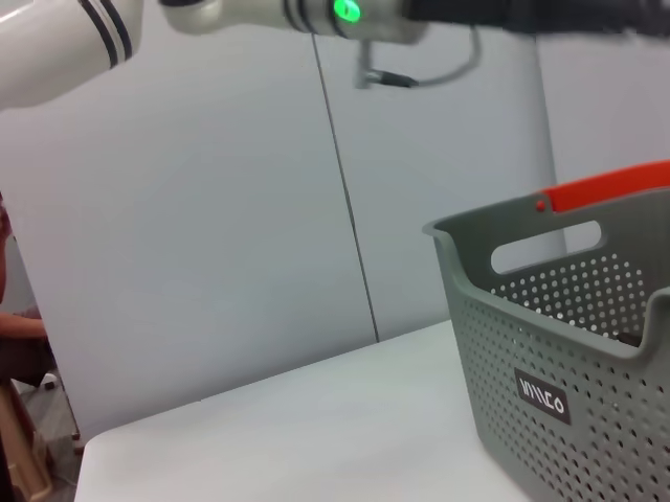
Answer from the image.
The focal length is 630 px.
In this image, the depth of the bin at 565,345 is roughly 346 mm.
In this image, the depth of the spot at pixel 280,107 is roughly 784 mm.
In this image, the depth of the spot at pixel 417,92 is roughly 828 mm.
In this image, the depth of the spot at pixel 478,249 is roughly 555 mm.
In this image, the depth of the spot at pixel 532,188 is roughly 897 mm.
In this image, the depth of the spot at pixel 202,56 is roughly 748 mm.
